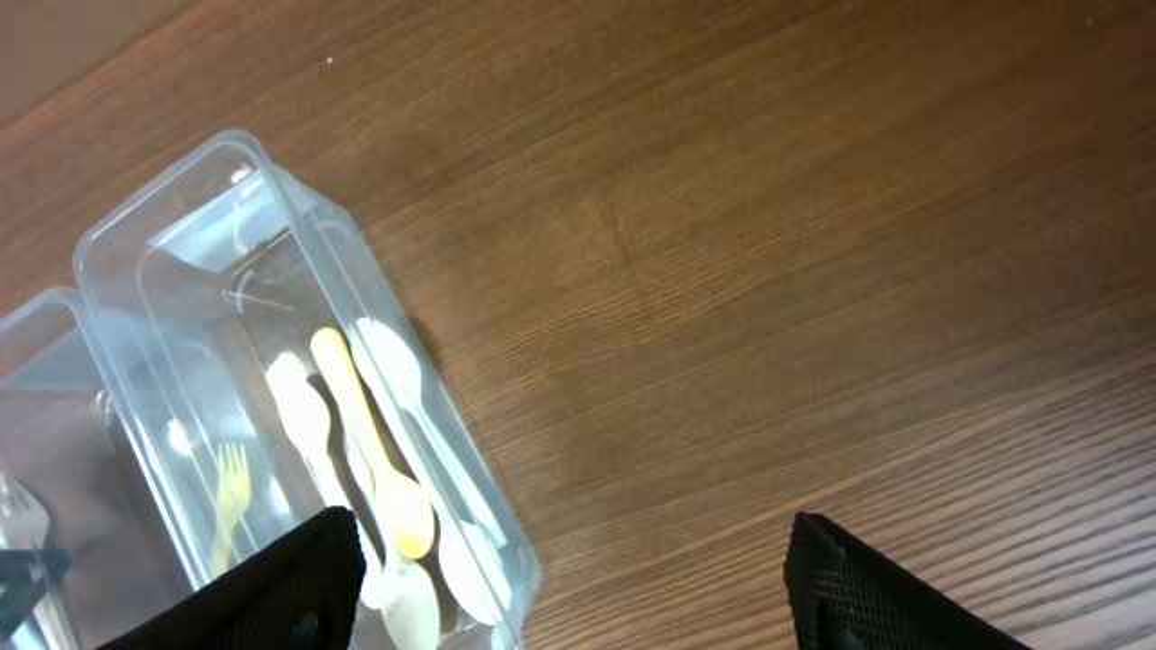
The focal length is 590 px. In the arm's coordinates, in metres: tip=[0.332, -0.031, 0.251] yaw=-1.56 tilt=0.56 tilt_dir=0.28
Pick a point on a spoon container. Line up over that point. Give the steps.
Spoon container: at (181, 235)
Going straight down, the gripper lands at: (645, 426)
Gap right in the image ≈ -0.279 m
Gap up in the image ≈ 0.114 m
Image right, in the arm's axes = (cos(yaw), sin(yaw)) = (cos(-1.56), sin(-1.56)) = (0.011, -1.000)
Image up, in the arm's axes = (-sin(yaw), cos(yaw)) = (1.000, 0.011)
Move = gap right × image right + gap up × image up = -0.279 × (0.011, -1.000) + 0.114 × (1.000, 0.011) = (0.111, 0.280) m
New position = tip + move = (0.332, -0.031) + (0.111, 0.280) = (0.443, 0.249) m
Length of the move = √(0.111² + 0.280²) = 0.301 m
Already lined up (within 0.02 m)? 0.301 ≥ 0.02, so no
